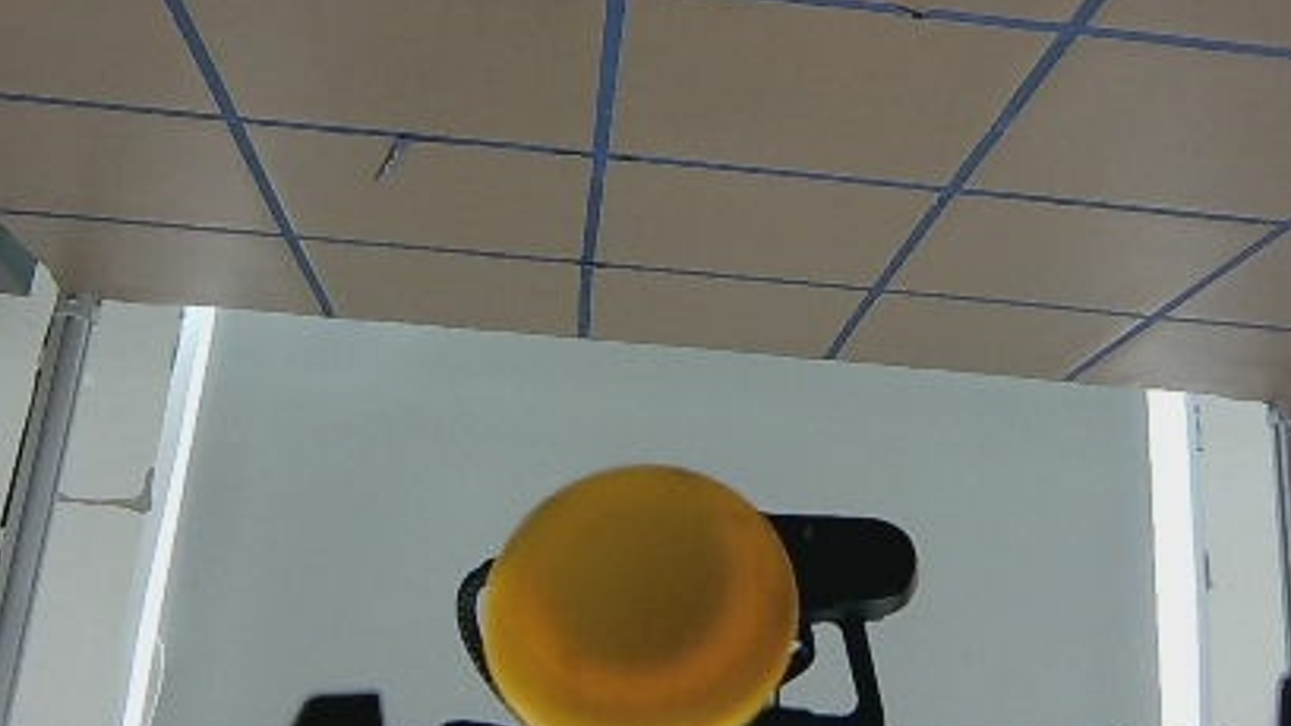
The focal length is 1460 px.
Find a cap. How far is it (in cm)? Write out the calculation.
Location: (639, 607)
Opposite edges: (484, 617), (797, 617)
Span in the image = 797 - 484 = 313 px
Physical span ~ 4.0 cm
Depth = focal length * physical span / span in the image = 1460 * 4.0 / 313 = 18.7 cm
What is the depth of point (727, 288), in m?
1.23
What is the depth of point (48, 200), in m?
1.11
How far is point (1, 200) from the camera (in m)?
1.12
